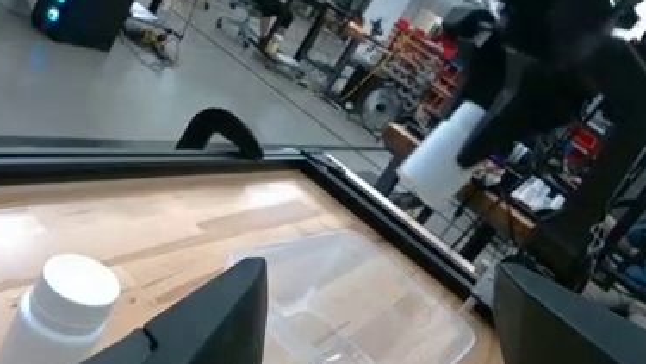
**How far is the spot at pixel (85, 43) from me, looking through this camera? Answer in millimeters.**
around 3435 mm

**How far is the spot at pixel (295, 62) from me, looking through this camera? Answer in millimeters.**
around 4741 mm

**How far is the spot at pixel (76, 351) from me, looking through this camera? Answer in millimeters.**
around 261 mm

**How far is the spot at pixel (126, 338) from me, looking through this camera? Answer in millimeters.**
around 72 mm

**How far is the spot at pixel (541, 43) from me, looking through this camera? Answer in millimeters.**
around 345 mm

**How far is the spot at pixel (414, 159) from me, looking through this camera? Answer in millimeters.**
around 388 mm

